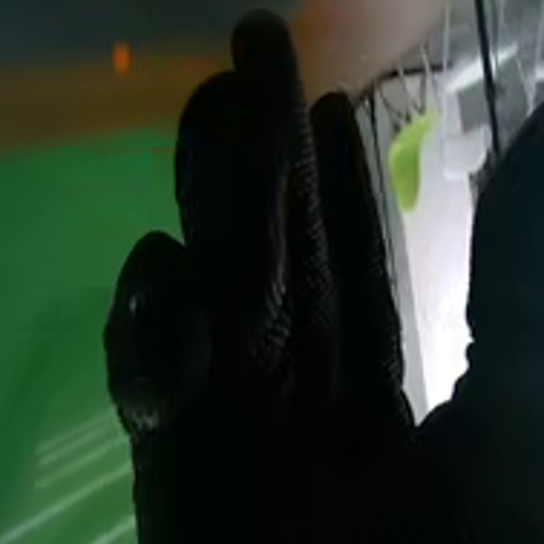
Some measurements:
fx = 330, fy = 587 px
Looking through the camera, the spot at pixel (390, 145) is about 267 cm away.
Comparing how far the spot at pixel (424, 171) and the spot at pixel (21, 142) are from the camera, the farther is the spot at pixel (424, 171).
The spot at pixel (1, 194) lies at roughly 38 cm from the camera.
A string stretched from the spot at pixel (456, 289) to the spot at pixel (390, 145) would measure 92 cm.
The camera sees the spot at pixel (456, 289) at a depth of 272 cm.
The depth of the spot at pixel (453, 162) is 207 cm.
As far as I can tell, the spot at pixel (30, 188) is 39 cm from the camera.
